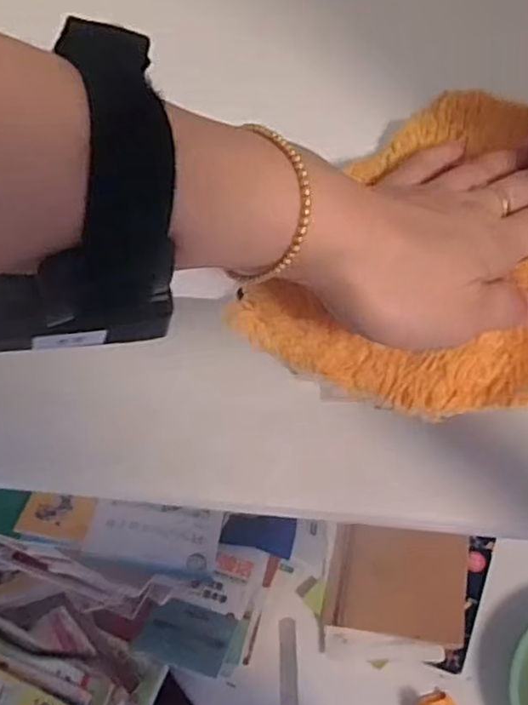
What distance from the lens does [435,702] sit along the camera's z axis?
36.16 inches

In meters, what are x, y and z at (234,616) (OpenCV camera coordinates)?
(-0.046, 0.405, 0.968)

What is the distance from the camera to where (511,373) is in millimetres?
267

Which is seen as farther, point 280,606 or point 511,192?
point 280,606

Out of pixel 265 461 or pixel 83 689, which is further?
pixel 83 689

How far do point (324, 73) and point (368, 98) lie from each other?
3.6cm

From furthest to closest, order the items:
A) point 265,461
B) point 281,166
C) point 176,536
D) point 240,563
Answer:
point 240,563 > point 176,536 > point 265,461 > point 281,166

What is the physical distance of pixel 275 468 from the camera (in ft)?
1.689

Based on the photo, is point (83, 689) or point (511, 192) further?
point (83, 689)

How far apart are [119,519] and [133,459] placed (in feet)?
1.259

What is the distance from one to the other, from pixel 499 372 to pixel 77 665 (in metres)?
0.891

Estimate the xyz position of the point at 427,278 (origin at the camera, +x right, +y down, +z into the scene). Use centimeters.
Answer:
(5.6, -2.5, 21.9)

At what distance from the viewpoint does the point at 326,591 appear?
3.325ft

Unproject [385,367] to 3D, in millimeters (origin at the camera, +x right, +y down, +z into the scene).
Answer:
(53, 7, 276)

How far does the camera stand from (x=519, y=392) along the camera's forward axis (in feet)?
0.863

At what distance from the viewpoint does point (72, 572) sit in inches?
34.83

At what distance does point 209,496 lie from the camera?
525mm

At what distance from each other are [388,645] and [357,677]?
0.229ft

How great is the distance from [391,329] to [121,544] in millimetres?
747

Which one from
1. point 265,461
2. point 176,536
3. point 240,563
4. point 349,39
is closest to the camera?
point 349,39

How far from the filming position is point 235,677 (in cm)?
94.9

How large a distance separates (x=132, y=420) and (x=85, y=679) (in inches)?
22.78

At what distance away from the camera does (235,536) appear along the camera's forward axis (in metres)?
0.989
